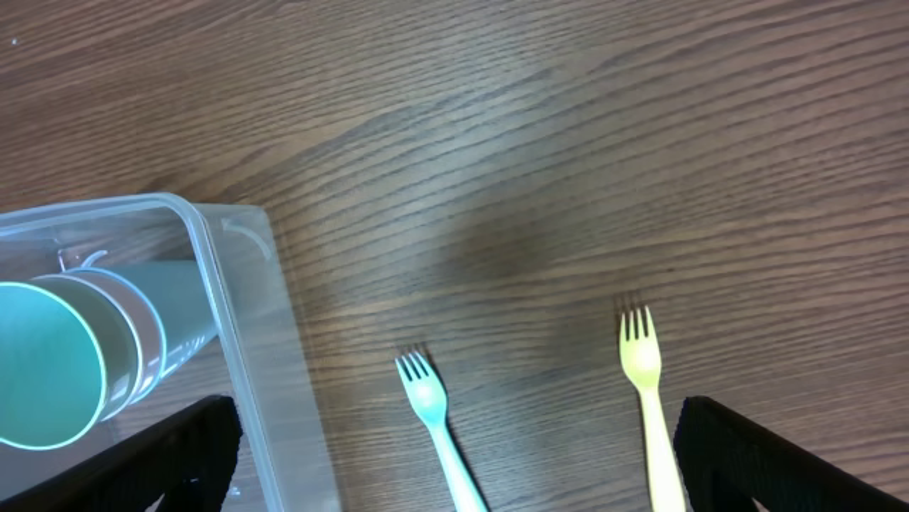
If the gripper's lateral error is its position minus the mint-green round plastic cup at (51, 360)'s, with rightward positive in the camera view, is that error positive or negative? positive
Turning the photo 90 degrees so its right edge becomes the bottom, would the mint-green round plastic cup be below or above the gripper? above
